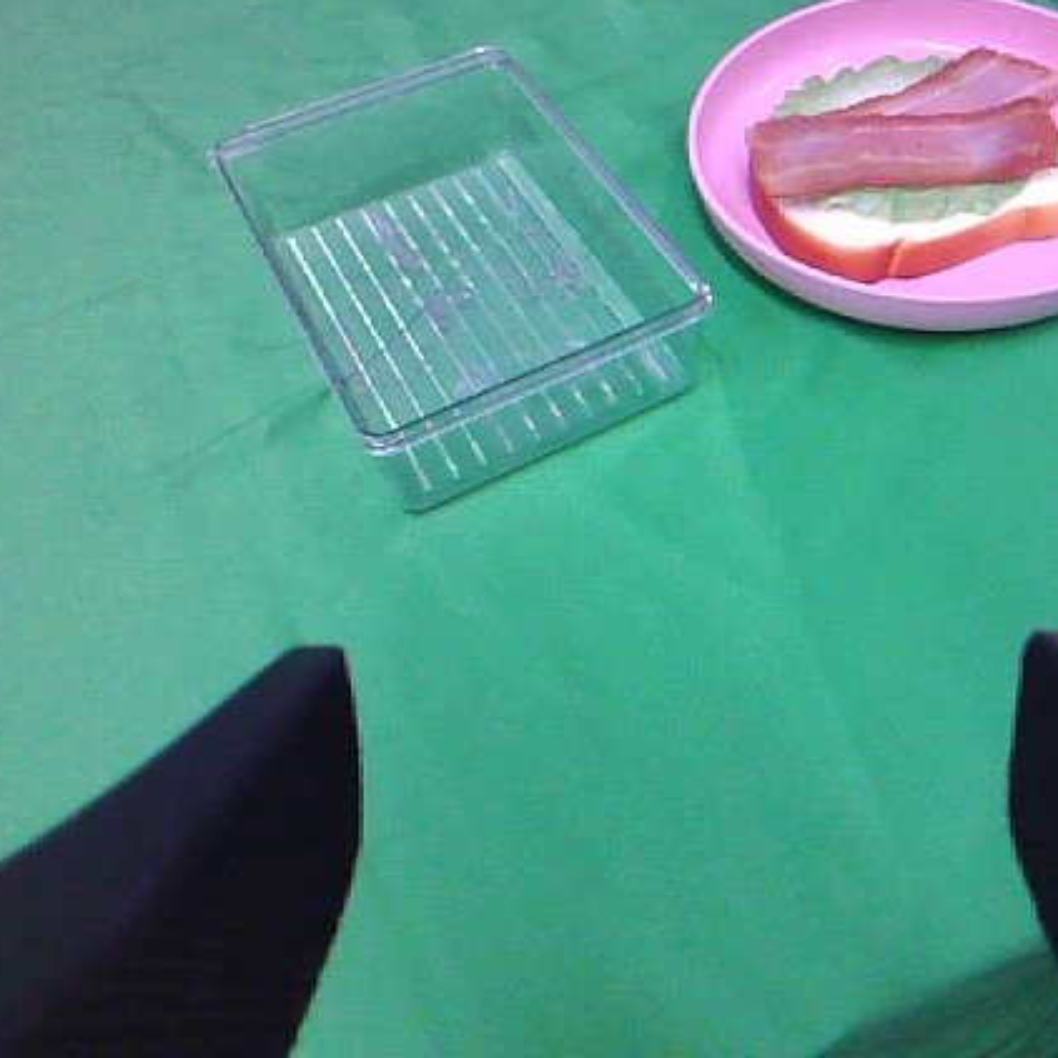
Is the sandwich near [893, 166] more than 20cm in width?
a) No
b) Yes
a) No
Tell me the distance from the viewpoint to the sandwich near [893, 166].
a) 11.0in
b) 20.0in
b) 20.0in
